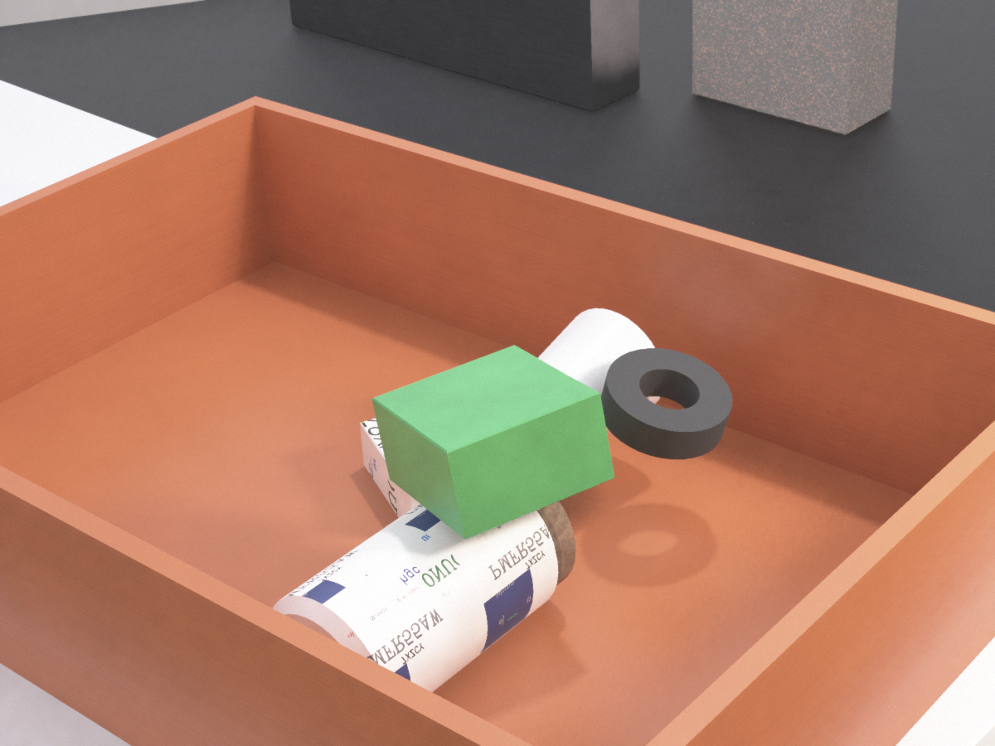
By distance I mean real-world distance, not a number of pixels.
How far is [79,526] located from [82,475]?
10.18 inches

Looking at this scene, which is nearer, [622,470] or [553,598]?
[553,598]

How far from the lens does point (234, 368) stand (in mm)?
1136

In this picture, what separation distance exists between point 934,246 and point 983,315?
196.5 cm

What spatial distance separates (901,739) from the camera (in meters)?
0.817

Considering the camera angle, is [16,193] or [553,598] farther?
[16,193]

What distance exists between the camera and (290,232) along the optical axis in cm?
123.9

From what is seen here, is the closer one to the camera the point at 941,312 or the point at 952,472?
the point at 952,472

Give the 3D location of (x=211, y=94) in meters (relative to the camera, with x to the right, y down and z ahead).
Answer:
(-0.561, -0.547, 3.539)

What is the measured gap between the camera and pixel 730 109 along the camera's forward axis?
3339 mm

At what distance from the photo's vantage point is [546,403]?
0.833 metres

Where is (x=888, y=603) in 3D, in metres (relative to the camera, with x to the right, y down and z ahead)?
(0.164, 0.097, 0.757)

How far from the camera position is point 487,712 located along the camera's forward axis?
0.842m

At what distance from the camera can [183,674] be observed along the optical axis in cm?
77.6

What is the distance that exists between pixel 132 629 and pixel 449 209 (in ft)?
1.372

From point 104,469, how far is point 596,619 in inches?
12.54

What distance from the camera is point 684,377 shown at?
3.094ft

